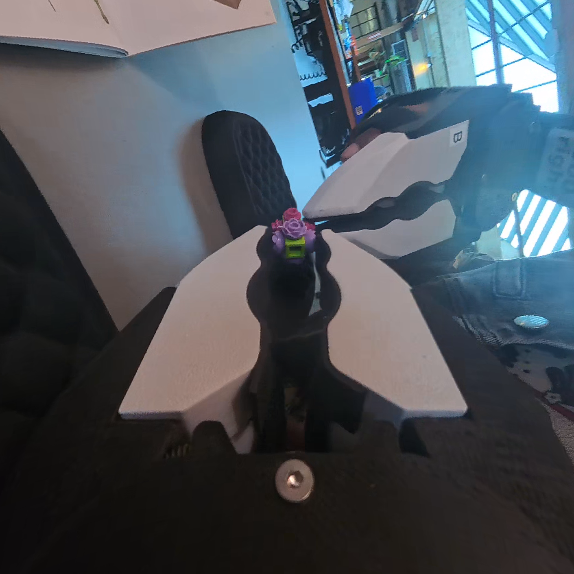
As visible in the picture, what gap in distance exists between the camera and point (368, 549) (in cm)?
4.6

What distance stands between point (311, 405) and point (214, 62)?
273 mm

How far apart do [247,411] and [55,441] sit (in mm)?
35

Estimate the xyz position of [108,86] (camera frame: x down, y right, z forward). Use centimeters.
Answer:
(-9.0, -8.0, 14.1)

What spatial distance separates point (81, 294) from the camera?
0.09m

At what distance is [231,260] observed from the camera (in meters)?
0.11

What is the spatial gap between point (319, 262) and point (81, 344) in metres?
0.08

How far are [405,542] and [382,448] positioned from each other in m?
0.01

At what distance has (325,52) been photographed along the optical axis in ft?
5.32

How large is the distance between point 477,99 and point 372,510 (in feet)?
0.56

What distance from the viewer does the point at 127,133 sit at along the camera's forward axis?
0.15m

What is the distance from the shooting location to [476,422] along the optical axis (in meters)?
0.06

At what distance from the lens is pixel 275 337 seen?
0.24 m

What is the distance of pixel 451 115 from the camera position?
14.0 cm

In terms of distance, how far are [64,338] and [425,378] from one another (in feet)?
0.28

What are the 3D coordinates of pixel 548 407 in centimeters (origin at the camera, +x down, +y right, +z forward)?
(7.0, 15.6, 19.8)

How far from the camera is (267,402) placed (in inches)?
7.87

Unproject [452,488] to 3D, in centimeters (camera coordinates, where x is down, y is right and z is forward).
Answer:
(2.9, 2.5, 5.1)
